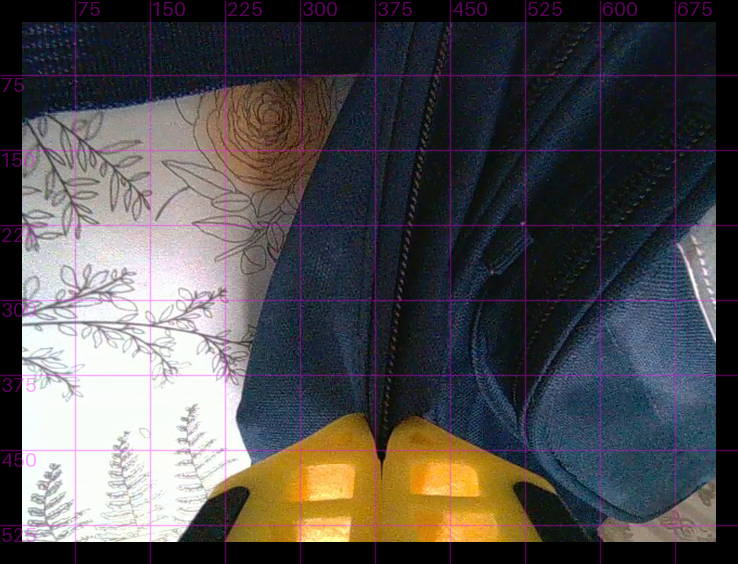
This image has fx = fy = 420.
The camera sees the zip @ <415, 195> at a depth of 10 centimetres.
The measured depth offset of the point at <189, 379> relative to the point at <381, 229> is 4 centimetres.
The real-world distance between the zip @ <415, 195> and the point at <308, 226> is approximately 3 centimetres.
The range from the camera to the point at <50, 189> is 9 centimetres.
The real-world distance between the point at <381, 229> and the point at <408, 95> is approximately 3 centimetres.
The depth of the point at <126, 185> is 10 centimetres.
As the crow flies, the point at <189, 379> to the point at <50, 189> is 7 centimetres.
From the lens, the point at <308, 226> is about 11 centimetres away.
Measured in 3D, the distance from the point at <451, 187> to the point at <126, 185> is 8 centimetres.
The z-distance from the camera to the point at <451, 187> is 10 centimetres.
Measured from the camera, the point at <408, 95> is 9 centimetres away.
